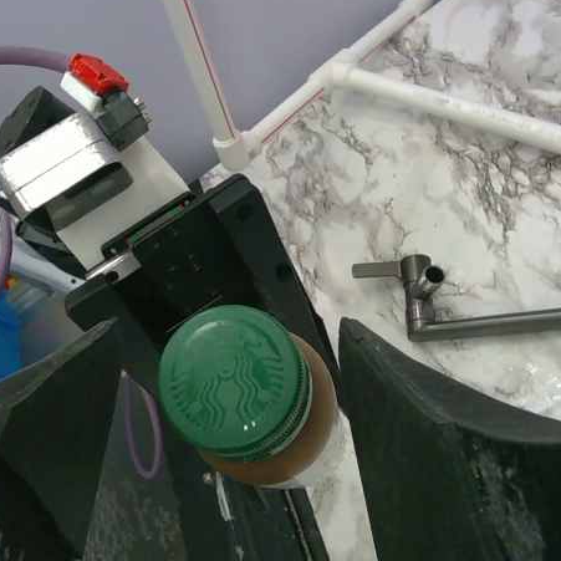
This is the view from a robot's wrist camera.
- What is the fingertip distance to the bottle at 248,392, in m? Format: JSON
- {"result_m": 0.029}
